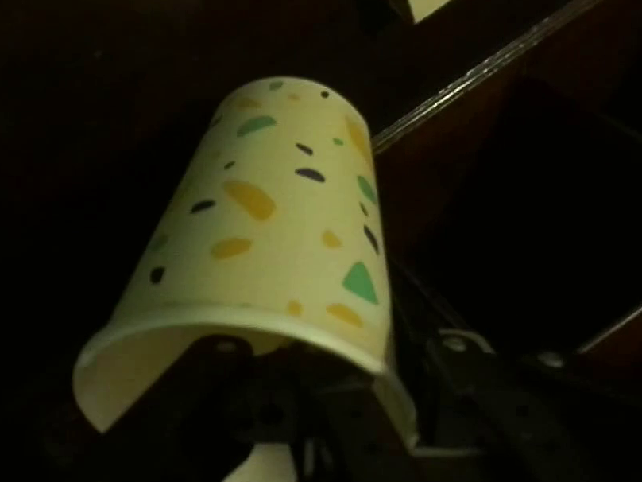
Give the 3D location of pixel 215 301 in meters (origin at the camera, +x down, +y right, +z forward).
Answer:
(0.013, -0.022, 0.122)

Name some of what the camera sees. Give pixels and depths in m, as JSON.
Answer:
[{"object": "pale paper cup", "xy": [276, 222], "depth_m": 0.144}]

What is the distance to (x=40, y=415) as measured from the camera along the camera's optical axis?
288mm

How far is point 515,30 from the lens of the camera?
30.4 cm

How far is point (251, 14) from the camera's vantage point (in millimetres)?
218

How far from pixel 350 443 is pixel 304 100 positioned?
0.141 meters

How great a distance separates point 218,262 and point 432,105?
0.202 m

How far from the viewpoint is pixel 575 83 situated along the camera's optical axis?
1.179 feet

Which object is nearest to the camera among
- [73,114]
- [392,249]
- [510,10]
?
[73,114]

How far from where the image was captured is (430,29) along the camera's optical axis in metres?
0.272

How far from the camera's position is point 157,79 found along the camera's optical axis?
8.40 inches

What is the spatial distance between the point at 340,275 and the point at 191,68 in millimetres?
121

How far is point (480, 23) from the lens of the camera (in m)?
0.287

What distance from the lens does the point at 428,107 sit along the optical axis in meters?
0.302

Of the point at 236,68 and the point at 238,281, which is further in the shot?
the point at 236,68

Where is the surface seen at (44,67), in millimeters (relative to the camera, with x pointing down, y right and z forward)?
(-58, -92, 189)

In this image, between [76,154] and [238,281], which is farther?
[76,154]

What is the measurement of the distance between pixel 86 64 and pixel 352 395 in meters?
0.157
